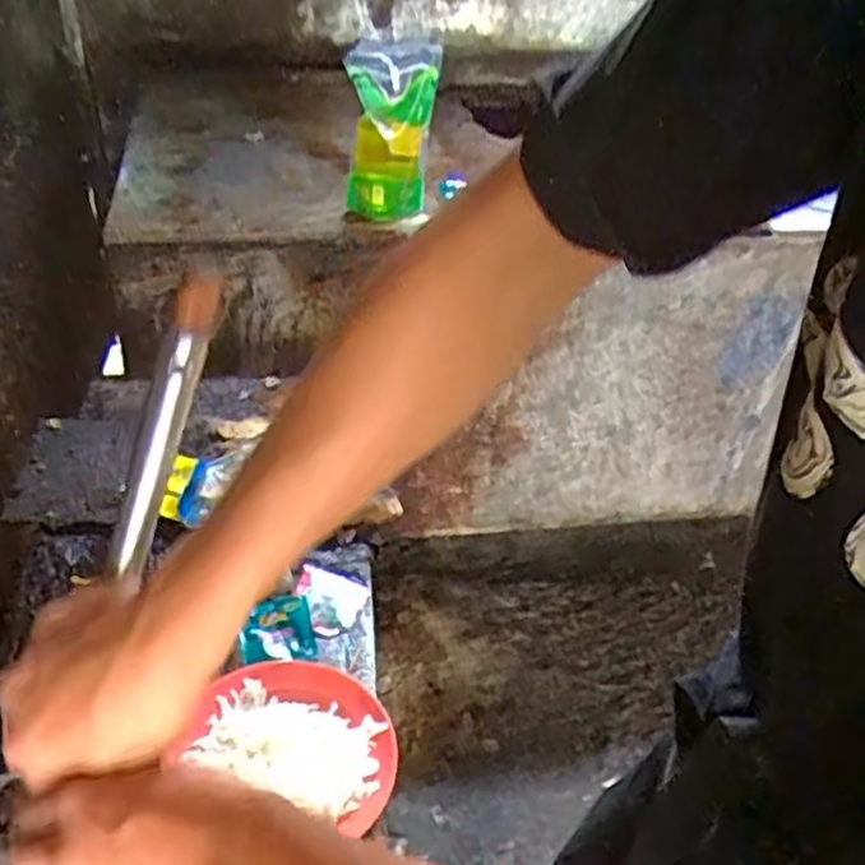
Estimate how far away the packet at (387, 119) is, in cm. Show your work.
Opposite edges: (392, 39), (392, 222)
Physical size ≈ 28.6 cm
Apparent size = 222 - 39 = 183 px
Focal length ≈ 880 px
Depth = focal length * physical size / apparent size = 880 * 28.6 / 183 = 137.5 cm
